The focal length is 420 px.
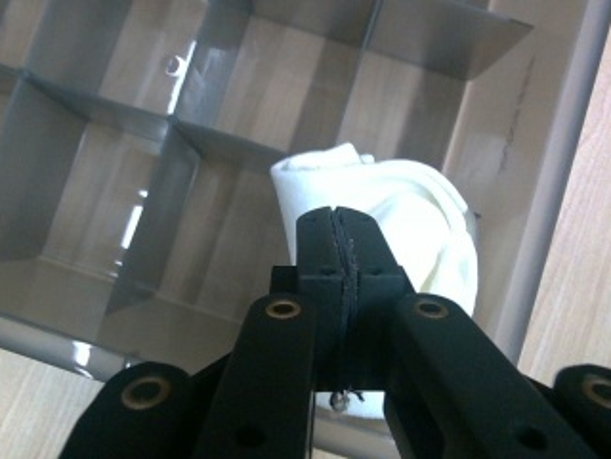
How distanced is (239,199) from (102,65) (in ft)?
0.308

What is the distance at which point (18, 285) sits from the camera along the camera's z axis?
14.5cm

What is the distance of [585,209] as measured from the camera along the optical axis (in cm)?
20.4

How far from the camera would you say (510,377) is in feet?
0.189

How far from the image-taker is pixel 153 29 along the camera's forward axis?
20.4 cm

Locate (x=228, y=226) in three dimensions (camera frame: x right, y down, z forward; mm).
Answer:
(-37, -1, 197)

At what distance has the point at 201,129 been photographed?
0.149 metres

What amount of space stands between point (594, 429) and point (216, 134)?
13.4 cm

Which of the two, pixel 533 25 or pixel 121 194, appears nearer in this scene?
pixel 533 25

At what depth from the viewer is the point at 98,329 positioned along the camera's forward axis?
0.127 meters

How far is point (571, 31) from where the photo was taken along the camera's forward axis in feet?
0.430

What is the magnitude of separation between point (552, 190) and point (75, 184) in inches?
7.79

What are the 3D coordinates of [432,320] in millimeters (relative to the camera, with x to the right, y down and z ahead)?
(21, 15, 71)

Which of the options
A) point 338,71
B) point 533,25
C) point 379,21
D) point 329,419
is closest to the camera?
point 329,419

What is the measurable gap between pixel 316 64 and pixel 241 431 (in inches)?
7.38

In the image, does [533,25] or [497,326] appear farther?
[533,25]

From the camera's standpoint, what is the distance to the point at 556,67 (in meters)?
0.132
